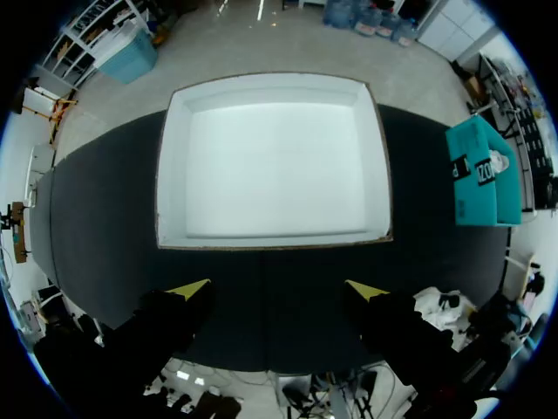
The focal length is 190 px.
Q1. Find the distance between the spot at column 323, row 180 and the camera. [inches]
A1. 14

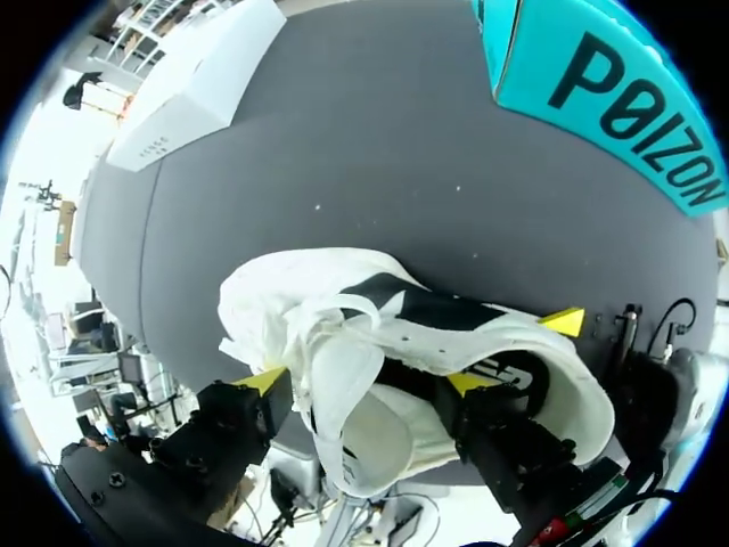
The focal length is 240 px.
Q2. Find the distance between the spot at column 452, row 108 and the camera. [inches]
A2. 7

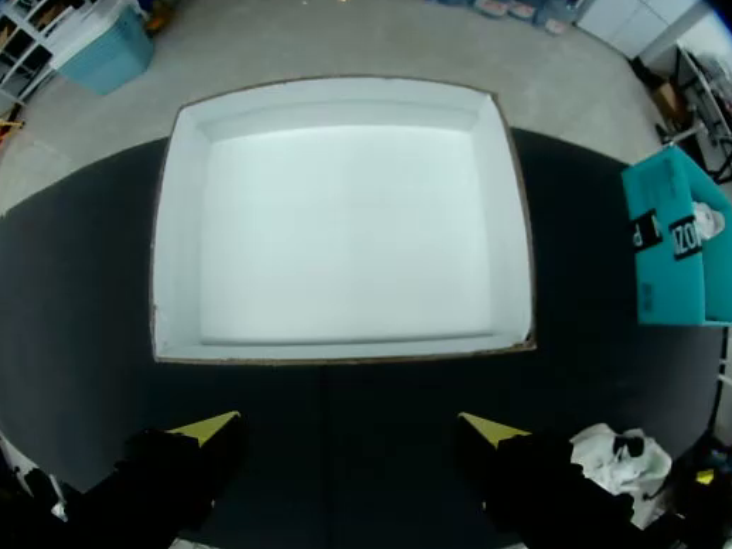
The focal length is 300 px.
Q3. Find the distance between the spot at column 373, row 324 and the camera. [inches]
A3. 14

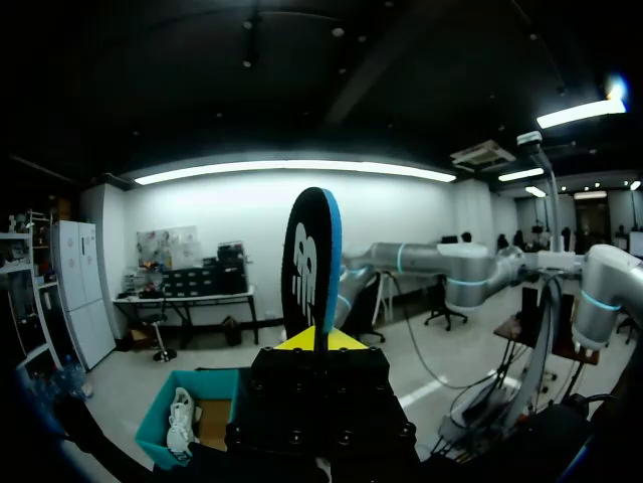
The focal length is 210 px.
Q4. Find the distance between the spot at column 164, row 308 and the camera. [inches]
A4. 78

